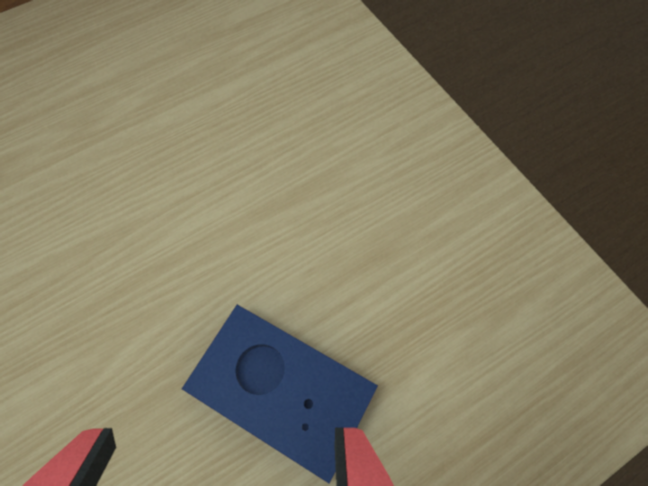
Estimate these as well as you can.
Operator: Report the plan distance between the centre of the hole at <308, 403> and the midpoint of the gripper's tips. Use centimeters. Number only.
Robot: 1.9
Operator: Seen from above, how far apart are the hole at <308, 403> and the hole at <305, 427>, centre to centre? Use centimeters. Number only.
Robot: 1.6
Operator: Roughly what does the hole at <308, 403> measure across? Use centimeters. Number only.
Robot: 0.7
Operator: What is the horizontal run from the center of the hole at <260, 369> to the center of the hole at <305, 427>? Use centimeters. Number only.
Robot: 5.6
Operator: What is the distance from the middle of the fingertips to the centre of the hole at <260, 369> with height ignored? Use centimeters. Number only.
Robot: 5.0
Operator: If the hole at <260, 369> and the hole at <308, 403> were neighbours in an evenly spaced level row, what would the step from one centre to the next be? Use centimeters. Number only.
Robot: 4.6
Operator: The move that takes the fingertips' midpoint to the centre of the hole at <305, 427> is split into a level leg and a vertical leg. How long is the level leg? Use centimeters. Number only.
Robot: 0.9
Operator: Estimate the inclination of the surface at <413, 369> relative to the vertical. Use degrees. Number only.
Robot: 90
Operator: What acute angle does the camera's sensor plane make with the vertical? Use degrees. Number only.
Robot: 68
